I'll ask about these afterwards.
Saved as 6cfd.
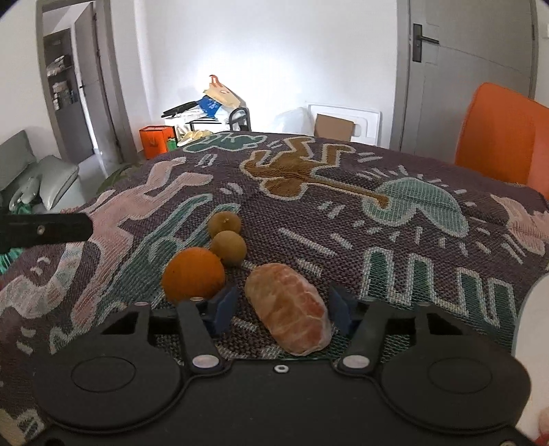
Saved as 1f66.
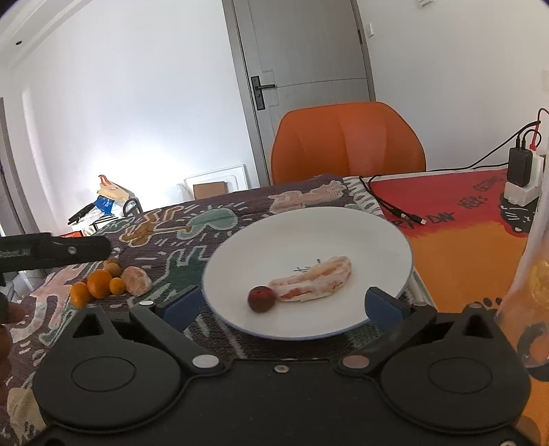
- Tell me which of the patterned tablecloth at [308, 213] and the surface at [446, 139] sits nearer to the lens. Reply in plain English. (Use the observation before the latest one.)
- The patterned tablecloth at [308, 213] is nearer.
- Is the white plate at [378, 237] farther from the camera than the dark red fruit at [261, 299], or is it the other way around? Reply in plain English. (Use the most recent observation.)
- The white plate is farther.
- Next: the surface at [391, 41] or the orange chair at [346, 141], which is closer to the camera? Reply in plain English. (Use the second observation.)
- The orange chair at [346, 141] is nearer.
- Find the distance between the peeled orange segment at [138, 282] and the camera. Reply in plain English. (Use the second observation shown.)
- Around 0.30 m.
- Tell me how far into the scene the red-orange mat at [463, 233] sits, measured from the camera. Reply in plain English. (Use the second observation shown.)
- 0.30 m or so.
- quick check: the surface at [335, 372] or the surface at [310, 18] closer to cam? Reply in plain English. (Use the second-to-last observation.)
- The surface at [335, 372] is closer.
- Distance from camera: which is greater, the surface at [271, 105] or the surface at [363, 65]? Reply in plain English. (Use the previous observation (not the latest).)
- It would be the surface at [271, 105].
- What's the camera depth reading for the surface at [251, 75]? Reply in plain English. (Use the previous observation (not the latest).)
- Approximately 1.56 m.
